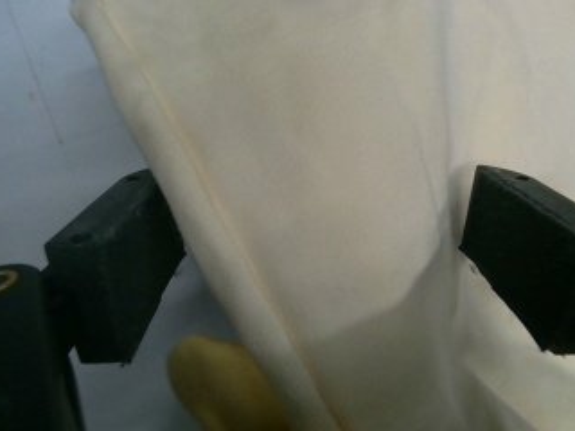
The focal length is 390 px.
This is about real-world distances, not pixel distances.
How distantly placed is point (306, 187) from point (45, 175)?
0.086m

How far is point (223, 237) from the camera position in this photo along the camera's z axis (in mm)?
67

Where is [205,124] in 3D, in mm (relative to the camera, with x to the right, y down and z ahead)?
(-15, -16, 71)

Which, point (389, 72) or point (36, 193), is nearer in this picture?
point (389, 72)

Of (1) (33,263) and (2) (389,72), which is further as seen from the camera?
(1) (33,263)

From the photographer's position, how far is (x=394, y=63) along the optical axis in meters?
0.079

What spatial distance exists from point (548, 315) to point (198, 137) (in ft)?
0.242

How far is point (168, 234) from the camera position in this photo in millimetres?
92

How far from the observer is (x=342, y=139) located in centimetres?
7.1

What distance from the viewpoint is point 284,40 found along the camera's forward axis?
0.251ft

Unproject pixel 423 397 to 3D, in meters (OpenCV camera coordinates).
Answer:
(0.022, 0.030, 0.062)

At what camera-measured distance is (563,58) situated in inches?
4.16

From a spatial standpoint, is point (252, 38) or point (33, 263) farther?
point (33, 263)

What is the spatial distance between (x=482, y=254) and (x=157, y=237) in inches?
2.98

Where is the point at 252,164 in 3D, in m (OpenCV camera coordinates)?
(-0.006, -0.009, 0.069)

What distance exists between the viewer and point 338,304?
0.219ft

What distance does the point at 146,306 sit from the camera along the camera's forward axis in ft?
0.265

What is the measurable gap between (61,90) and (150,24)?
5.8cm

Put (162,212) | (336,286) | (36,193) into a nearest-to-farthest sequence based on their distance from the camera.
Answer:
(336,286), (162,212), (36,193)

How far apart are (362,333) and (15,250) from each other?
98 mm

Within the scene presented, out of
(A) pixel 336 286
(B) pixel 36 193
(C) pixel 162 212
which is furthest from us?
(B) pixel 36 193

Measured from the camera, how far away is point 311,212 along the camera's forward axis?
6.8 centimetres

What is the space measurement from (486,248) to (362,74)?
5.0 cm
